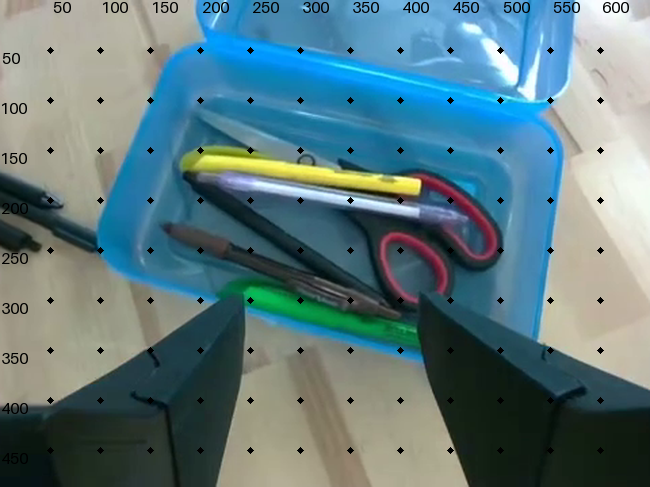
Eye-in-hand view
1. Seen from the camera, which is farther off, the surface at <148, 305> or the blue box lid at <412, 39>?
the blue box lid at <412, 39>
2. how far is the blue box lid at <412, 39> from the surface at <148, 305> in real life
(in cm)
23 cm
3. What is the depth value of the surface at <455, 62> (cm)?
28 cm
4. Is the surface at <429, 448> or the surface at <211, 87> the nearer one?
the surface at <429, 448>
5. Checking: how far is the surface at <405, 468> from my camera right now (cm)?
22 cm
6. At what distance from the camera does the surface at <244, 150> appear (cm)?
25 cm
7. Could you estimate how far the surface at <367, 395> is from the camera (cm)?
23 cm
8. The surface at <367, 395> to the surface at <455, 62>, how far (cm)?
21 cm
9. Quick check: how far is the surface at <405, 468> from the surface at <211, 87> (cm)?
24 cm
